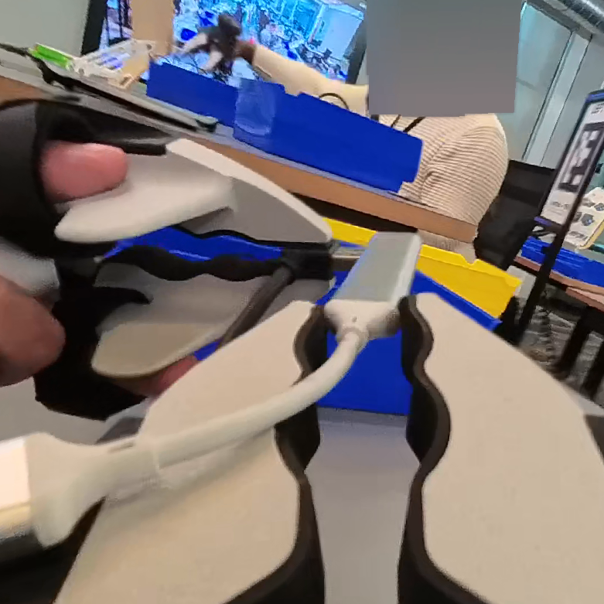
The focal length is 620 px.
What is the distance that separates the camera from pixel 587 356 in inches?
162.89

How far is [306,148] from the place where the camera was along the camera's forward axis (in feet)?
3.460

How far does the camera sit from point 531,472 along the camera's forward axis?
8.0 centimetres

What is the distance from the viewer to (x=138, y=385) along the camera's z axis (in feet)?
0.596

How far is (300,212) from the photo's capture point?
0.609ft

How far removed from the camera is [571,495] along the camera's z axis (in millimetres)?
75

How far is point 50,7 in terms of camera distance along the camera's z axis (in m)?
4.665
